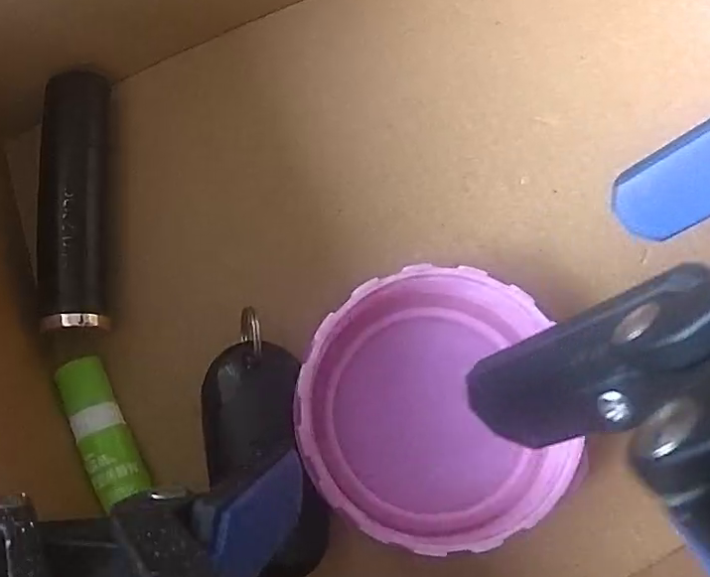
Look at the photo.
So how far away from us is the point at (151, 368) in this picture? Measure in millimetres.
~214 mm
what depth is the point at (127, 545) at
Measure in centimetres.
~8.9 cm
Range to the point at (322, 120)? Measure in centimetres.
~22.5 cm
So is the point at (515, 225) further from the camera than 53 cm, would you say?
nope
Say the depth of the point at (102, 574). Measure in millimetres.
~89 mm
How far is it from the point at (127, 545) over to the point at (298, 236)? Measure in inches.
~5.4 in
